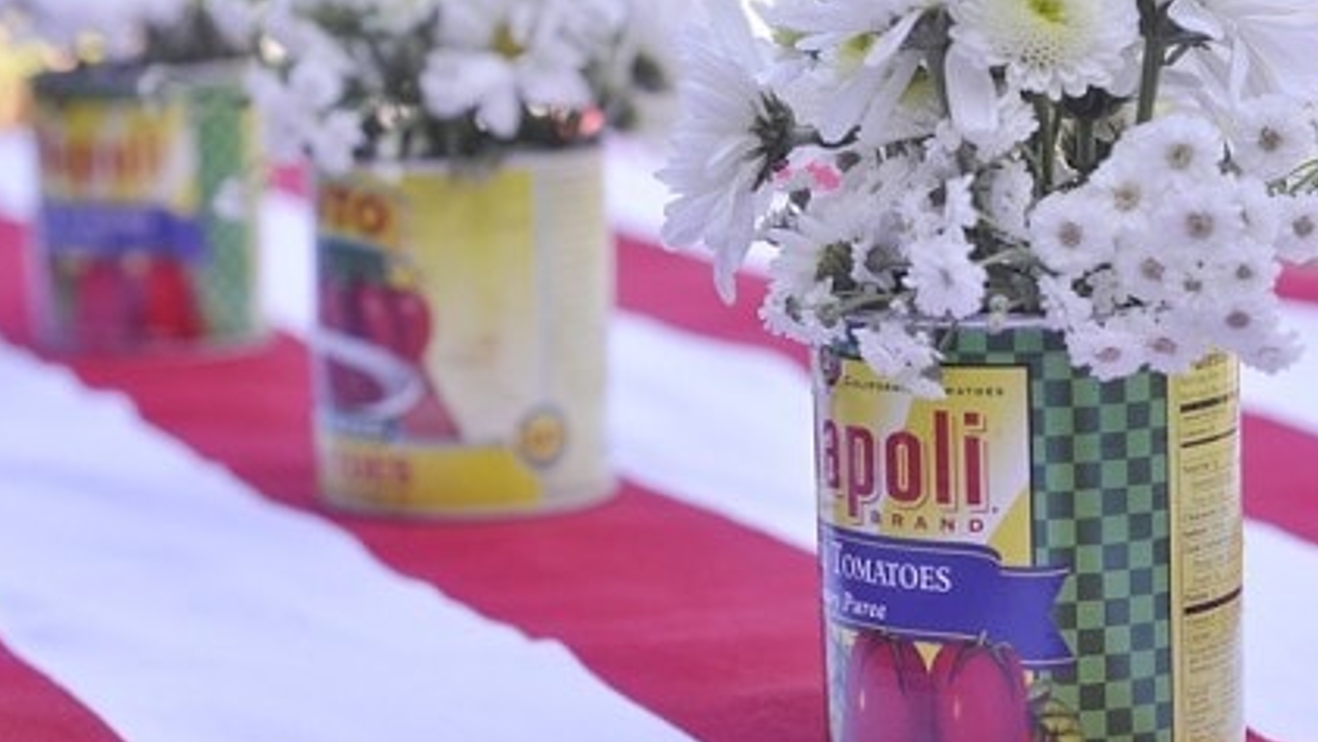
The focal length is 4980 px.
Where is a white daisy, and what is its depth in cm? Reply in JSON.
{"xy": [718, 136], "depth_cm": 121.5}
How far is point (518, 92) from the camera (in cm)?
154.7
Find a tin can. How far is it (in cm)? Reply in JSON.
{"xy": [1028, 587], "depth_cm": 118.0}
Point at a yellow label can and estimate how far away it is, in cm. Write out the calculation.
Pixel: (464, 336)
Opposite edges: (442, 515), (483, 167)
Apparent size = √((483 - 442)² + (515 - 167)²) = 350 px
True size ≈ 11.2 cm
Depth = focal length × true size / apparent size = 4980 × 11.2 / 350 = 159.4 cm
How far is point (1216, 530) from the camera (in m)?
1.203
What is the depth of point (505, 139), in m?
1.572
